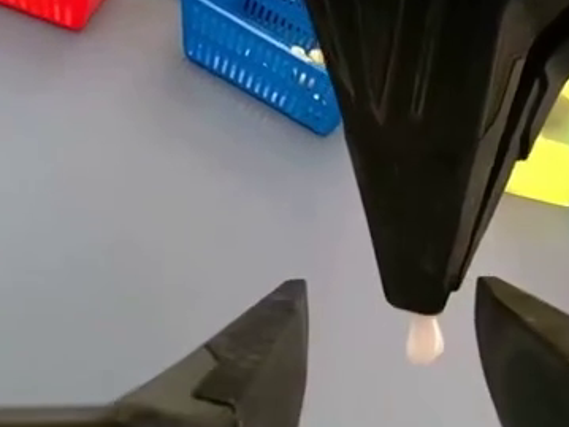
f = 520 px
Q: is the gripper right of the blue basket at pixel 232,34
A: Yes.
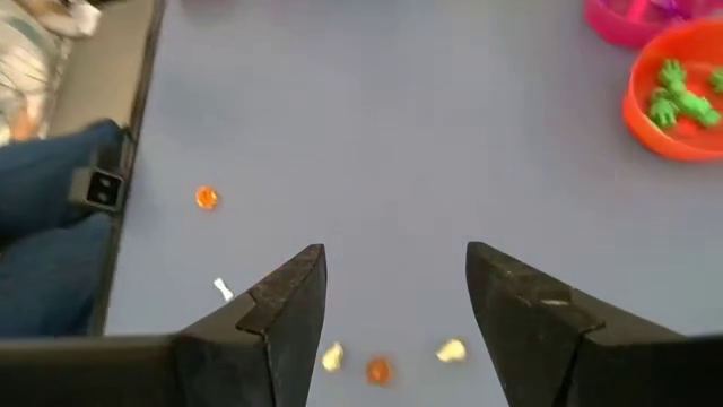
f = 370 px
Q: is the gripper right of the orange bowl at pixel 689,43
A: No.
